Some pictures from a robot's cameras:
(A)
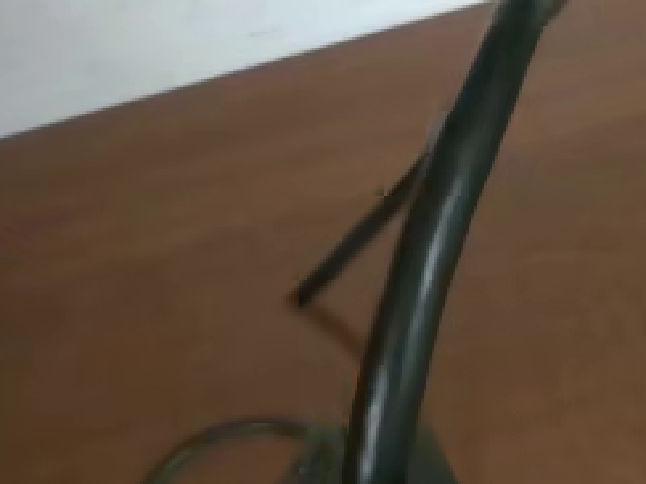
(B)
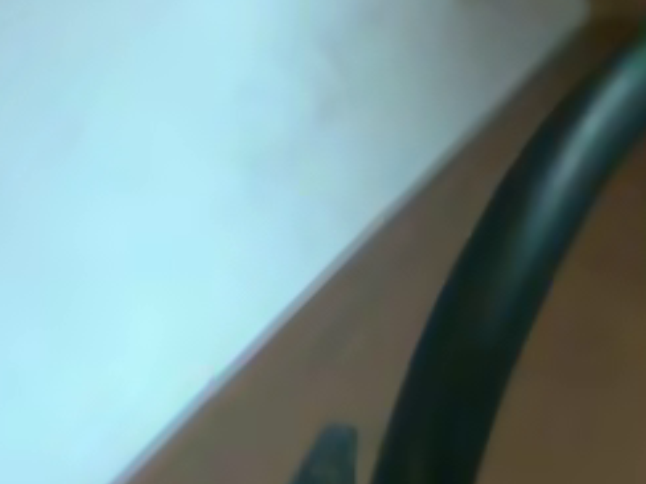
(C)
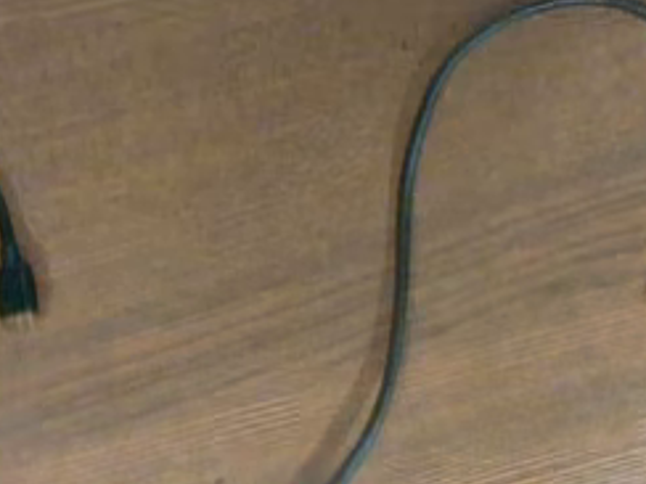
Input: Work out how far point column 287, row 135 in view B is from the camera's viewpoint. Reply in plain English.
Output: Roughly 29.0 inches from the viewpoint.
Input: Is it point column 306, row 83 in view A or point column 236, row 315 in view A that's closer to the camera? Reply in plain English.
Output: Point column 236, row 315 in view A, I think.
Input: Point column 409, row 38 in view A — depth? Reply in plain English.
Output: About 24.0 inches from the camera.
